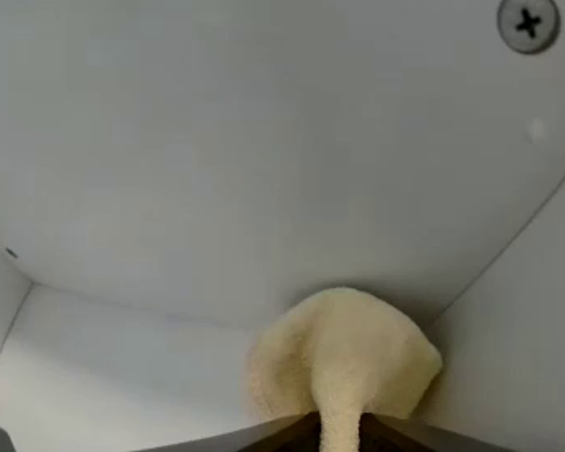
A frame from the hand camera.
Next, the distance between the surface at column 357, row 318 and the cloth at pixel column 346, row 359. (in centimeters) A rough figure will do.
Answer:
Approximately 2 cm.
Tell me the distance from the viewpoint to the cloth at pixel column 346, row 359. (in centimeters) A rough figure will do.
Answer:
About 9 cm.
Estimate the distance from the camera to the surface at column 244, row 180. (in centimeters) A rough figure will do.
Answer:
I'd estimate 8 cm.
I'm trying to figure out how much farther back the surface at column 244, row 406 is than the surface at column 357, row 318. Any idea (centimeters)? A rough figure will do.
Answer:
3 cm farther.
Now find how far the surface at column 244, row 180 is from the surface at column 420, row 290. (in centimeters) A rough figure will do.
Answer:
I'd say 9 cm.
What's the distance from my viewpoint to the surface at column 420, row 290 (centimeters)? A rough figure will do.
Answer:
Looks like 10 cm.
What's the distance to the surface at column 452, row 287 from the camera position (centimeters)? A rough figure will do.
Answer:
I'd say 9 cm.
what is distance of the surface at column 148, row 438 to the camera
(in centimeters) A rough figure will do.
Answer:
12 cm from the camera.
